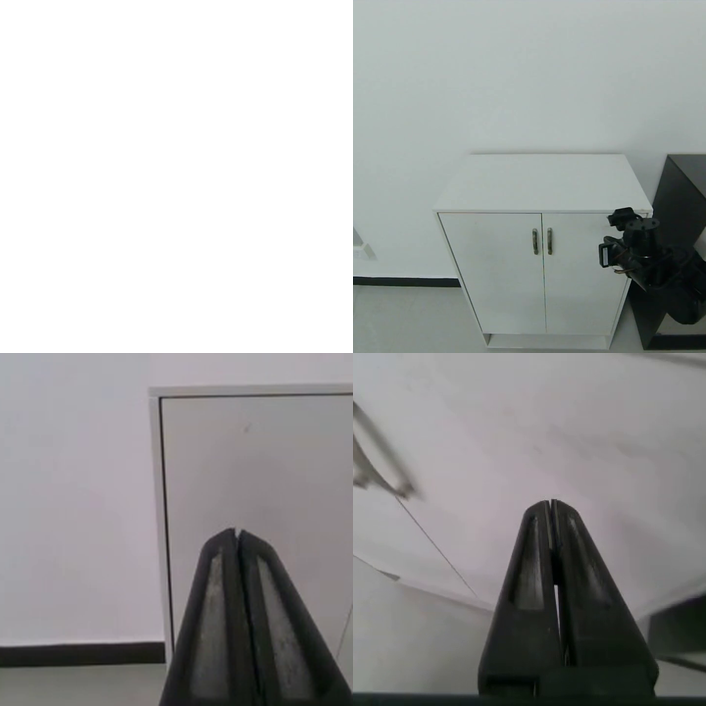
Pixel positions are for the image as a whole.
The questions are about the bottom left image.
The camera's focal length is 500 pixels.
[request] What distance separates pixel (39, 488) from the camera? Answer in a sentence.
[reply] Seen from the camera, pixel (39, 488) lies at a depth of 33.2 in.
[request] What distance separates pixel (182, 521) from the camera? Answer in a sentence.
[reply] Seen from the camera, pixel (182, 521) lies at a depth of 21.2 in.
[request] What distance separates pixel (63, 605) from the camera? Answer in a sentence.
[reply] Seen from the camera, pixel (63, 605) lies at a depth of 39.8 in.
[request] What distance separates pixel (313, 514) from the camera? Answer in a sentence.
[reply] Seen from the camera, pixel (313, 514) lies at a depth of 21.5 in.
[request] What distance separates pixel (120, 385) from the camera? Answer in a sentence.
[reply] Seen from the camera, pixel (120, 385) lies at a depth of 29.2 in.
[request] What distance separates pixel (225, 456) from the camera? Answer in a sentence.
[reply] Seen from the camera, pixel (225, 456) lies at a depth of 19.5 in.
